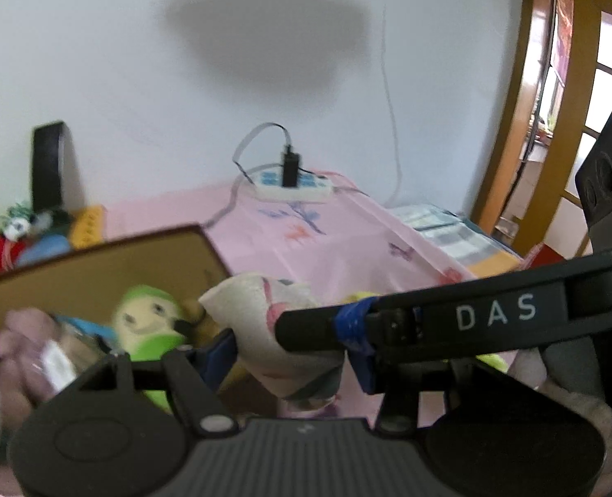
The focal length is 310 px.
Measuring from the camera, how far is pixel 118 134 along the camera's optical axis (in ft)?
1.54

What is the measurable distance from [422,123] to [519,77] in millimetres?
711

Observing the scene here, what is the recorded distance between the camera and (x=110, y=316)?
294mm

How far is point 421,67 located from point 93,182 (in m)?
0.91

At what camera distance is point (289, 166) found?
0.58 meters

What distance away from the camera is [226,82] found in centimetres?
53.3

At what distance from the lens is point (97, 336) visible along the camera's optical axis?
0.23 metres

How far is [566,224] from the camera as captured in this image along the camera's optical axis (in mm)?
1059

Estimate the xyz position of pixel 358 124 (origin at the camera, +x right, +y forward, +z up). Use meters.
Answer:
(0.139, 0.760, 0.330)

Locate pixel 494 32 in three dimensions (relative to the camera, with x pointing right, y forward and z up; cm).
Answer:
(74.7, 81.5, 87.7)

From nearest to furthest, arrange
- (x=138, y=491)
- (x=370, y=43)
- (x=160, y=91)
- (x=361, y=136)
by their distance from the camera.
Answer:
1. (x=138, y=491)
2. (x=160, y=91)
3. (x=370, y=43)
4. (x=361, y=136)

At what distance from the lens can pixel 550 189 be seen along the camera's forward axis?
3.520 feet

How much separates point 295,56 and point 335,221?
375 millimetres

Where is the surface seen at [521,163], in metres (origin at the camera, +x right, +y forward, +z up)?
(1.174, 1.322, 0.479)

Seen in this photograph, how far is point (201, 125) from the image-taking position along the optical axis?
55.6 cm

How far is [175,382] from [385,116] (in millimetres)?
870

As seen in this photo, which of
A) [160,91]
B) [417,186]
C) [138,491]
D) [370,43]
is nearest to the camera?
[138,491]

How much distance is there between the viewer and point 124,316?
0.24 metres

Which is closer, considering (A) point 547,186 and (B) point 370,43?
(B) point 370,43

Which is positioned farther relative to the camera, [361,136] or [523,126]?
[523,126]

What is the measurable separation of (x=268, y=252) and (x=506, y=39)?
1.35 meters

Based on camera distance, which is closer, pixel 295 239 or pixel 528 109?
pixel 295 239

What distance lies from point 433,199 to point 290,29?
851 millimetres
